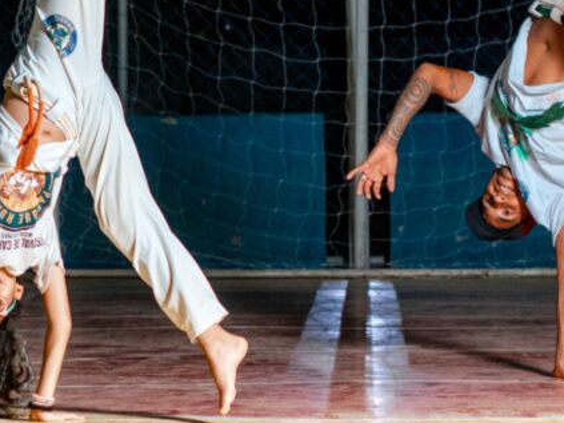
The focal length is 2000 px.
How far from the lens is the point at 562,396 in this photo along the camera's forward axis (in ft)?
24.3

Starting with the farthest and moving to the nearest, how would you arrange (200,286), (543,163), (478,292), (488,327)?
(478,292) > (488,327) > (543,163) > (200,286)

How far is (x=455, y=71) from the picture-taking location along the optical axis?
7.96 meters

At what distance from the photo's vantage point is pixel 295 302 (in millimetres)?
11260

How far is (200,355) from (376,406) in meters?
1.66

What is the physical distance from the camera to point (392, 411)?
274 inches

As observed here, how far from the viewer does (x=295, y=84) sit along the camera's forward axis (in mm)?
18892

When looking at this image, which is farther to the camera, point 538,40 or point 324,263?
point 324,263

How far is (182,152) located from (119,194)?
6.48 metres

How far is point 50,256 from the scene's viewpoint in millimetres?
6527

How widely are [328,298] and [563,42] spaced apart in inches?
150

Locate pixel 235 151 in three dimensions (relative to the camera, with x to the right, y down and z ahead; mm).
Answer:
(-306, -395, 13230)

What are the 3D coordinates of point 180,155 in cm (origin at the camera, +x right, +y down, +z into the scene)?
(-66, -37, 1312)

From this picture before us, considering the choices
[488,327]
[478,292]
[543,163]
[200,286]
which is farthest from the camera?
[478,292]

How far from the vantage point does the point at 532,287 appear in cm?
1237

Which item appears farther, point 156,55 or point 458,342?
point 156,55

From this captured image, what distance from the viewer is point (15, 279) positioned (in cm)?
658

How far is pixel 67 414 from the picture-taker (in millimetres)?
6757

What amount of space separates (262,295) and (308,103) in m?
6.52

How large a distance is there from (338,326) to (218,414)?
3.08 meters

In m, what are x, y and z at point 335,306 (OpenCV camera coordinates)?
(0.29, 0.51, 11.00)

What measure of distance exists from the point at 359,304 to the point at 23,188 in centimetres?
487
